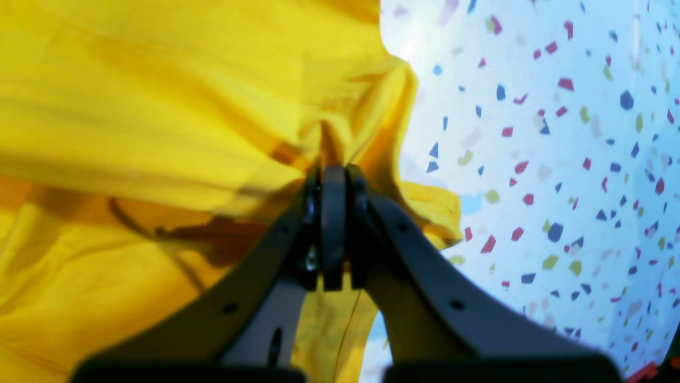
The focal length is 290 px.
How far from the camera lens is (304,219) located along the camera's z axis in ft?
0.287

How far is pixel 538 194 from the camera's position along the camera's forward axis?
0.210 meters

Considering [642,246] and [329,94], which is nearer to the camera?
[329,94]

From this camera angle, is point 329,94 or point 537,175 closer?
point 329,94

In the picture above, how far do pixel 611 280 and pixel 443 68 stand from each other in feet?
0.742

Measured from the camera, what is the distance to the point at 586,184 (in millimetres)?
223

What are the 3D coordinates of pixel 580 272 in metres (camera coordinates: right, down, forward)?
(0.187, 0.063, 0.226)

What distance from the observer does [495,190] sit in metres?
0.199

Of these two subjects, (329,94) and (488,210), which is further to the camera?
(488,210)

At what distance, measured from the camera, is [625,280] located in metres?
0.243

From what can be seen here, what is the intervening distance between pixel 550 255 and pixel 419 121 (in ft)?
0.477

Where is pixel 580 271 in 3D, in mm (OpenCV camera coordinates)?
(187, 62, 226)

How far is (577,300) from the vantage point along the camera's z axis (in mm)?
228

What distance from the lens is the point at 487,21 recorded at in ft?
0.619

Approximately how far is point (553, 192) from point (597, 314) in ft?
0.376

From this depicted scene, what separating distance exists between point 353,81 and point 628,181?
0.257 meters

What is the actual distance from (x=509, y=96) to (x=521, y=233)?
9.6 centimetres

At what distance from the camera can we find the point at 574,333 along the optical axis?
0.229 m

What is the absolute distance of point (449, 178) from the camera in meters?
0.188

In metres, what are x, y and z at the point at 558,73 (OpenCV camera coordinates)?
(0.157, -0.086, 0.210)

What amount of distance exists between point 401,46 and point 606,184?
202 mm
